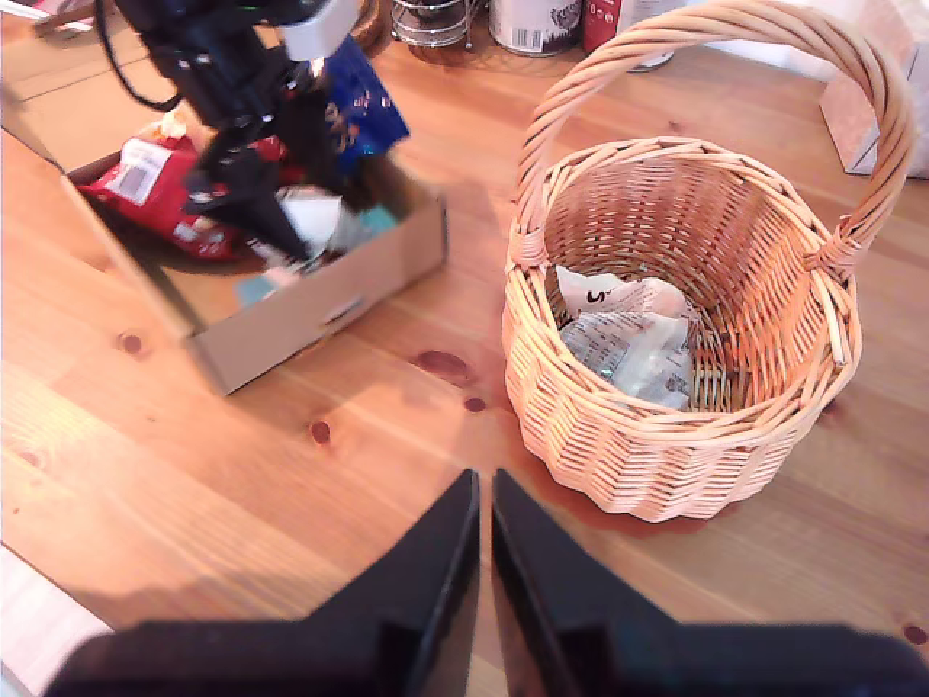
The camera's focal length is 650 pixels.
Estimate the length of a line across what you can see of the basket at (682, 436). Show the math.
Actual span ≈ 17.6 cm
Opposite edges: (515, 213), (855, 297)
Apparent span = √((855 - 515)² + (297 - 213)²) = 350 px
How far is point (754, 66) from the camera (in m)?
0.69
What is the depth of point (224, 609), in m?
0.36
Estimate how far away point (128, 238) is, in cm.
52.0
